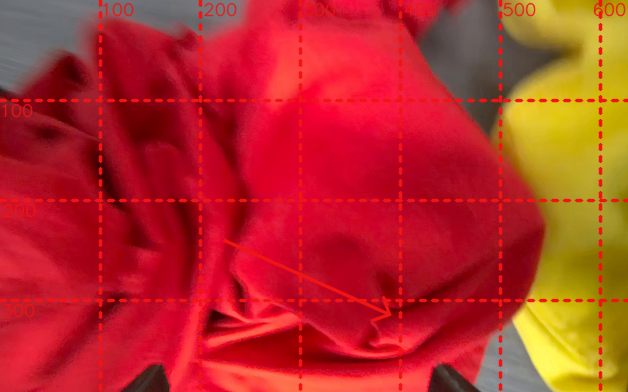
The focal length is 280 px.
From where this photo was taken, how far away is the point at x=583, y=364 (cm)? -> Around 12.3 cm.
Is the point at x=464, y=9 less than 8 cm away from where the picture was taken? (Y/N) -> N.
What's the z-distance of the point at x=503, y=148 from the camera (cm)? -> Around 14.1 cm.
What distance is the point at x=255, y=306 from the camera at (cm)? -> Around 15.5 cm.
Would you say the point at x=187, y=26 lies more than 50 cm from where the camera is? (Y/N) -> N.
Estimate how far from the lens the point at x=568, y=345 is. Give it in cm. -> Around 12.4 cm.
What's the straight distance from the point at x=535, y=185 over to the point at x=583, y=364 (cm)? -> Around 7.6 cm.
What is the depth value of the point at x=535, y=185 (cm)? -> Around 12.9 cm.
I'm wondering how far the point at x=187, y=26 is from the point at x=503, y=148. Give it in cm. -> Around 22.8 cm.
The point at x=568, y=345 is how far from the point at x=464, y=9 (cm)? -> Around 17.4 cm.
